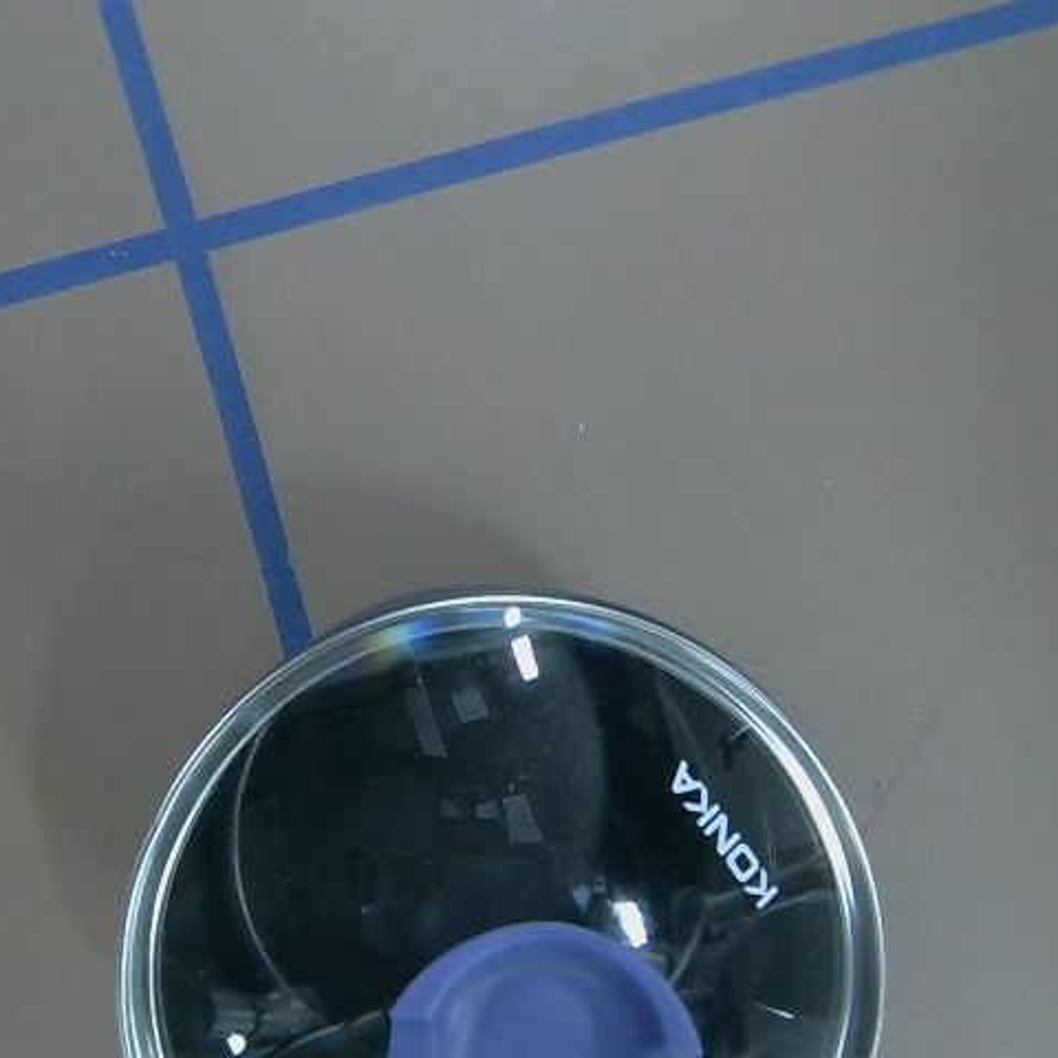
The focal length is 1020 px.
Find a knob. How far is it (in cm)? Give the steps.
Location: (549, 1006)
Endpoints: (406, 989), (673, 989)
Size in the image = 673 - 406 = 267 px
Actual size ~ 4.8 cm
Distance from the camera = focal length * actual size / size in the image = 1020 * 4.8 / 267 = 18.3 cm
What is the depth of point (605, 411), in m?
0.321
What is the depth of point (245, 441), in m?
0.318
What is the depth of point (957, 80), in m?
0.321
